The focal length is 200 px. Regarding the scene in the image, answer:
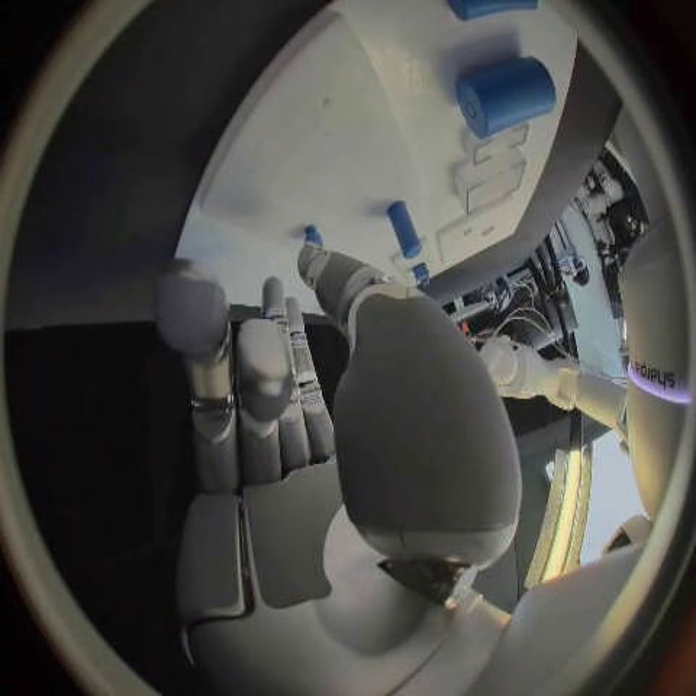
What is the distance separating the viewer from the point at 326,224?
15.4 cm

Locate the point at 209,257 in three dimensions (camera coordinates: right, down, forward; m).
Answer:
(-0.112, -0.060, 0.133)

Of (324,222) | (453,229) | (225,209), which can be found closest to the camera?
(225,209)

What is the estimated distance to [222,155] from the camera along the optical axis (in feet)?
0.242

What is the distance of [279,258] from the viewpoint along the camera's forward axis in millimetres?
173

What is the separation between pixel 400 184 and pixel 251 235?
0.412ft

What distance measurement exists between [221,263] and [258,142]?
0.096 metres

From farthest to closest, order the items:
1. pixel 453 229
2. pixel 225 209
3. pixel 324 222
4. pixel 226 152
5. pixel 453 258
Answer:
pixel 453 258 > pixel 453 229 > pixel 324 222 > pixel 225 209 > pixel 226 152

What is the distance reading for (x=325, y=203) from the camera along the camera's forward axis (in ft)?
0.437

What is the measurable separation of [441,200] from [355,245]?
9.8 cm

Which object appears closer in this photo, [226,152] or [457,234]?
[226,152]

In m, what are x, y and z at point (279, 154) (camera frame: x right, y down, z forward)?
(-0.038, -0.089, 0.088)

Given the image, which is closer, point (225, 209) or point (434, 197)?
point (225, 209)

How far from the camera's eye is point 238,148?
2.95 inches

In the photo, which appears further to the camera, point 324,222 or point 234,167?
point 324,222

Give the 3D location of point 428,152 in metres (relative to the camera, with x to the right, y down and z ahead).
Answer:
(0.063, -0.116, 0.110)

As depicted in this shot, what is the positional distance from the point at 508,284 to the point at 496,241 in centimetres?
114.2

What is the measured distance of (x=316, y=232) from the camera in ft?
0.466

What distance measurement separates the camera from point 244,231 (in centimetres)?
12.7

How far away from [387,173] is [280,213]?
84mm

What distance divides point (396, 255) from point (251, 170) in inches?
7.83

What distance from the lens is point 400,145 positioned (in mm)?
103

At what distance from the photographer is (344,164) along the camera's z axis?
0.108 metres
